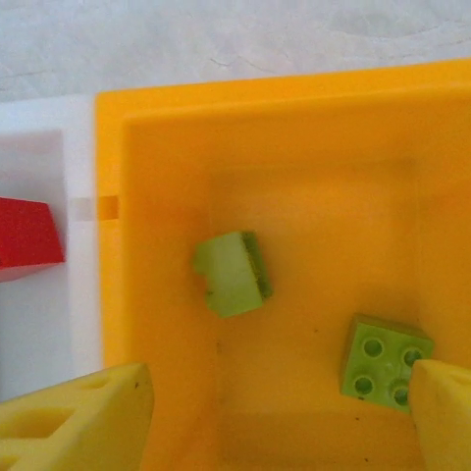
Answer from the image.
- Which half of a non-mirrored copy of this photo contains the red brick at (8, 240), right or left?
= left
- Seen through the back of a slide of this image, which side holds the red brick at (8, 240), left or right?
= right
